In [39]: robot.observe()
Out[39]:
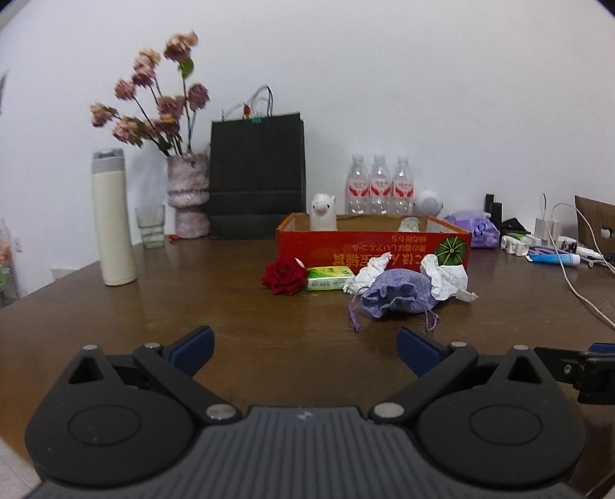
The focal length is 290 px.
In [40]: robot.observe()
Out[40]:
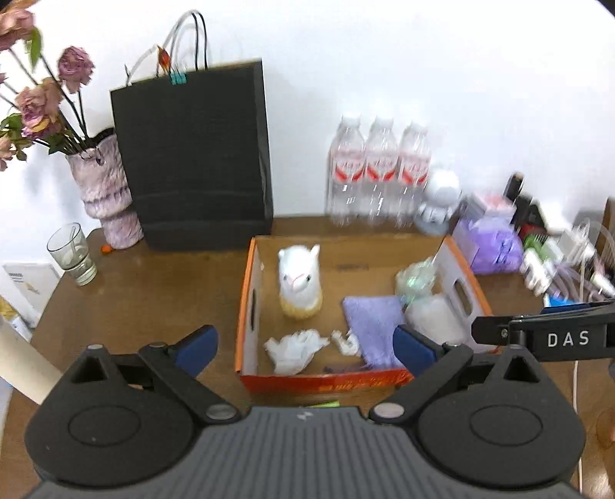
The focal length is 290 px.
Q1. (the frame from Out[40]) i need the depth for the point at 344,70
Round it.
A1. 41 centimeters.

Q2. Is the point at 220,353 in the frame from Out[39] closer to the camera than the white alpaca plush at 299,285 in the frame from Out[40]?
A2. Yes.

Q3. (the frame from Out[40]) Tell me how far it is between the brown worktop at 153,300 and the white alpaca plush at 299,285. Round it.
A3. 27 centimeters.

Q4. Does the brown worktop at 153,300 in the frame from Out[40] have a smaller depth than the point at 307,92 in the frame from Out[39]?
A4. Yes.

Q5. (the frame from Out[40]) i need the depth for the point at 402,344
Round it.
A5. 12 centimeters.

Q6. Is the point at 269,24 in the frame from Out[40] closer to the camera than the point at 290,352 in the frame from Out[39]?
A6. No.

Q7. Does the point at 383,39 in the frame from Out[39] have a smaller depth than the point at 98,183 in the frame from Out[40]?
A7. No.

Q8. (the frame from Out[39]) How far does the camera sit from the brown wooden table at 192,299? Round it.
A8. 36 centimeters.

